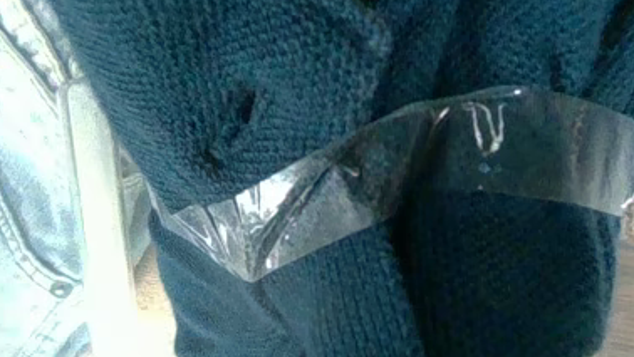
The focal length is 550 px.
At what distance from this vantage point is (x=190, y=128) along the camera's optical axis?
93 mm

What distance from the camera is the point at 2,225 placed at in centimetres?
29.4

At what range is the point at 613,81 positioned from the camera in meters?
0.101

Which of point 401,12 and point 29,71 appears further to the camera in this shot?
point 29,71

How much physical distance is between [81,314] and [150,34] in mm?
249

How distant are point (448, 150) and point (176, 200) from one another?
4.9 centimetres

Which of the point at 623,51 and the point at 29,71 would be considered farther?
the point at 29,71

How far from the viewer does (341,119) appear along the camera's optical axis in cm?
8.6

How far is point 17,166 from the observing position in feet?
0.953

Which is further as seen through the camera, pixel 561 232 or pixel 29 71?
pixel 29 71

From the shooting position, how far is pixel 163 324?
11.90 inches

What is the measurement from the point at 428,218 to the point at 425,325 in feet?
0.056

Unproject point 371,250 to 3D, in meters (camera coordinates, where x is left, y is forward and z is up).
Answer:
(-0.009, 0.083, -0.011)

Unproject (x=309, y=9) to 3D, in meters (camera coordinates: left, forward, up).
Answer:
(0.001, 0.082, 0.026)

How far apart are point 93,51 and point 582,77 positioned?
8.6cm

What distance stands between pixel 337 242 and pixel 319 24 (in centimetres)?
3.4

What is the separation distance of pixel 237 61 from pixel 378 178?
2.9 cm

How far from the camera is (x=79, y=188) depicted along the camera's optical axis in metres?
0.251

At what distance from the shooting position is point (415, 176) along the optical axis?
90mm

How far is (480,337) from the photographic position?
8.2cm

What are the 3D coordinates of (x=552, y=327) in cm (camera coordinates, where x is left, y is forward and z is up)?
(-3.7, 8.4, -2.4)
